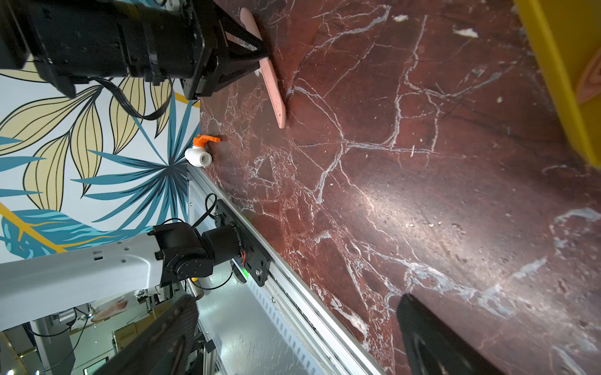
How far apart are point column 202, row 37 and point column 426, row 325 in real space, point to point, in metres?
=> 0.241
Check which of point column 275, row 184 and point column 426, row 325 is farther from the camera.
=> point column 275, row 184
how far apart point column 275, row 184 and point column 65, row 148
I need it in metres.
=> 0.466
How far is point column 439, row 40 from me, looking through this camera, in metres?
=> 0.153
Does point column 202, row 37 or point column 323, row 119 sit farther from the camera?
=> point column 323, row 119
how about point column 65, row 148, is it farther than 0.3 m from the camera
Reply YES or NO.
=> YES
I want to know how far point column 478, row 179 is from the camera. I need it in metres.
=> 0.149
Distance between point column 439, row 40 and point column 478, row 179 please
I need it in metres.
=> 0.098
